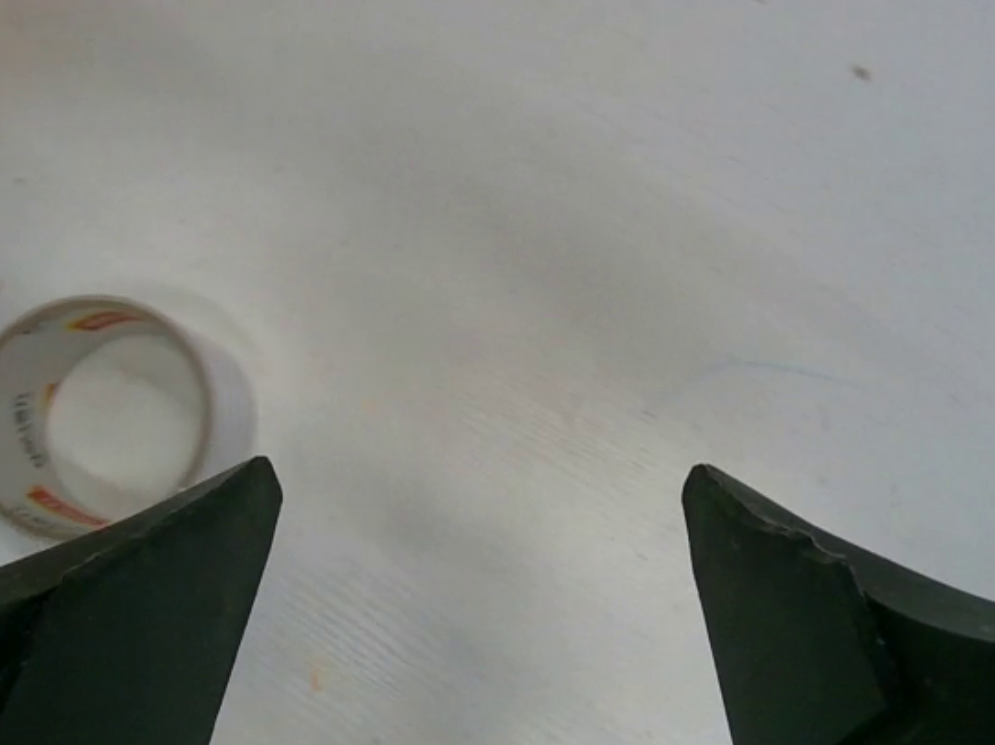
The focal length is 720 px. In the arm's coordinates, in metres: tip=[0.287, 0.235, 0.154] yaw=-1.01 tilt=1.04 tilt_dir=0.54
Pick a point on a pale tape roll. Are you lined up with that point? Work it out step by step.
Pale tape roll: at (17, 377)
Spot straight below the gripper: (476, 497)
Gap right in the image ~ -0.164 m
Gap up in the image ~ 0.039 m
Image right, in the arm's axes = (cos(yaw), sin(yaw)) = (cos(-1.01), sin(-1.01)) = (0.532, -0.847)
Image up, in the arm's axes = (-sin(yaw), cos(yaw)) = (0.847, 0.532)
Move = gap right * image right + gap up * image up = -0.164 * (0.532, -0.847) + 0.039 * (0.847, 0.532) = (-0.054, 0.160) m
Goal = tip + move = (0.287, 0.235) + (-0.054, 0.160) = (0.233, 0.395) m
Distance to move = sqrt((-0.054)**2 + 0.160**2) = 0.169 m
Lined up (within 0.02 m)? 0.169 >= 0.02, so no
